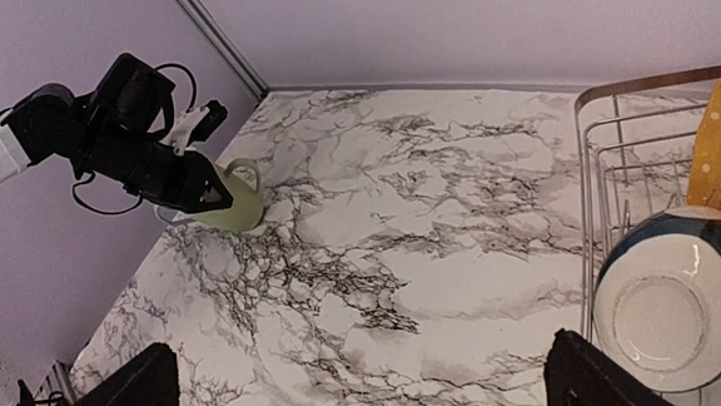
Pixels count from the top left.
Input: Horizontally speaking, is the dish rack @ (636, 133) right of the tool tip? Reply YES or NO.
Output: YES.
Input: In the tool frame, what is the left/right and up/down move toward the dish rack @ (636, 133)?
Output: Right by 0.293 m; down by 0.063 m.
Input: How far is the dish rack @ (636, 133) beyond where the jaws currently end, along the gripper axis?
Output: 0.291 m.
